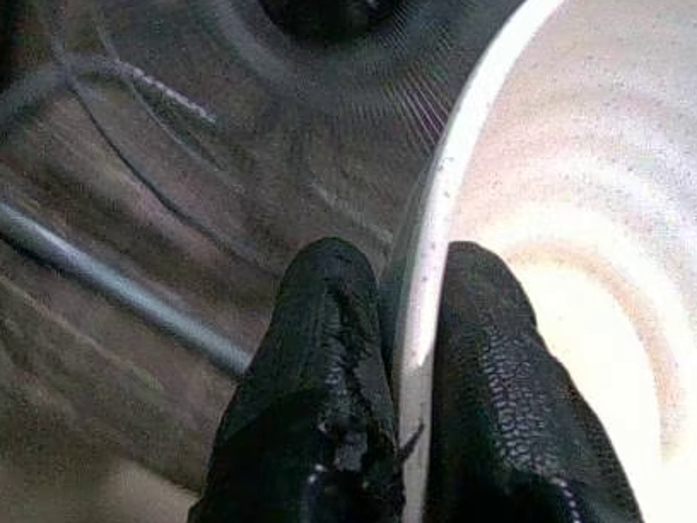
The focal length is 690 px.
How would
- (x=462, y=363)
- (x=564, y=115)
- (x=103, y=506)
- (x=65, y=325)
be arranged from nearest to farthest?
(x=462, y=363) → (x=564, y=115) → (x=65, y=325) → (x=103, y=506)

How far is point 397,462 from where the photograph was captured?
63 millimetres

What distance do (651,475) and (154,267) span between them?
1.297ft

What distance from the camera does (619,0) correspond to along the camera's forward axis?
0.371 feet

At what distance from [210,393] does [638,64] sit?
0.40m

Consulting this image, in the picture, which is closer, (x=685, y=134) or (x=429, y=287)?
(x=429, y=287)

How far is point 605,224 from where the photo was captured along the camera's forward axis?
0.15 metres

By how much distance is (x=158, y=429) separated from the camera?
47.7 cm

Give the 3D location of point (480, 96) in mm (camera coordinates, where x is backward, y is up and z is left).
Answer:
(-79, 19, -15)

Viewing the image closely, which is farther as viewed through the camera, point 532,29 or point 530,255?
point 530,255

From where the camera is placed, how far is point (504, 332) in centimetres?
7.0

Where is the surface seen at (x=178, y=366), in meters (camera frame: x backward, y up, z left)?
(-0.476, -0.071, 0.115)

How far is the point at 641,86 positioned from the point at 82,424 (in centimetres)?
45.4

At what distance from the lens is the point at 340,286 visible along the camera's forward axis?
7.4cm

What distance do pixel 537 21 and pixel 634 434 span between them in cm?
10.6

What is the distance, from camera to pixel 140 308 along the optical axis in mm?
471

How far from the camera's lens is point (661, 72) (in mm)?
136

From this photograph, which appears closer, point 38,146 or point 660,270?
point 660,270

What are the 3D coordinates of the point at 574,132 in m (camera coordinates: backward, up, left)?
(-0.141, 0.026, -0.046)

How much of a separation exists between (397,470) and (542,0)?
2.43 inches

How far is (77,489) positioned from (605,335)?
81.9 centimetres

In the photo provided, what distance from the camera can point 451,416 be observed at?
0.217 feet

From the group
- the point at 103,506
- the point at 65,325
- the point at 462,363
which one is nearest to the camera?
the point at 462,363
